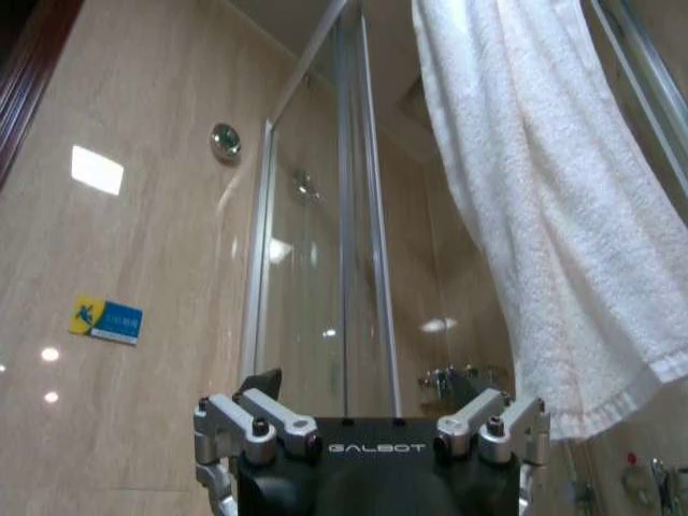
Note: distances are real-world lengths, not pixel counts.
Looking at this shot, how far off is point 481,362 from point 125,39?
4.497 ft

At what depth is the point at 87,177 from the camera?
786 millimetres

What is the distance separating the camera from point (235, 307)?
0.905 metres

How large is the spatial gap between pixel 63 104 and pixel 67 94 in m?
0.027

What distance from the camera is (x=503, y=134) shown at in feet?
1.315

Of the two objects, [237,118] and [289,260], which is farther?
[237,118]

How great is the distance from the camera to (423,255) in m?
1.504

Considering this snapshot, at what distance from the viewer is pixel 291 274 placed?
2.909 ft

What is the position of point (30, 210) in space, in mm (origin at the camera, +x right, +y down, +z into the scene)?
(-635, -78, 702)

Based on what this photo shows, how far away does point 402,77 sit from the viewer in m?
1.154

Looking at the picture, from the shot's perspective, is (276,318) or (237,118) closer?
(276,318)

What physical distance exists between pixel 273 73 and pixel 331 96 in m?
0.541

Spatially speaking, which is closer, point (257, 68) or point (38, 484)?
point (38, 484)

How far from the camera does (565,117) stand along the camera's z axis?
40.6 centimetres

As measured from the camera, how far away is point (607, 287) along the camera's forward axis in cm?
32.2

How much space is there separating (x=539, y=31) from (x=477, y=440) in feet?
1.727

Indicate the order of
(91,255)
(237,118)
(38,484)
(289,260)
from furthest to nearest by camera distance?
(237,118), (289,260), (91,255), (38,484)

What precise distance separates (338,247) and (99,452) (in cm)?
52.3

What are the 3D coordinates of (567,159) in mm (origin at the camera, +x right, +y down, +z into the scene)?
(241, -84, 381)

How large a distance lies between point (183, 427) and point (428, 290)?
3.277 feet

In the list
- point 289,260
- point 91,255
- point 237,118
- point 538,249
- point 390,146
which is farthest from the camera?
point 390,146

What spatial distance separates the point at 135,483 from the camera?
0.659 m

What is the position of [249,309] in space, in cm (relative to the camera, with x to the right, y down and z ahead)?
(-25.0, 9.1, 90.7)
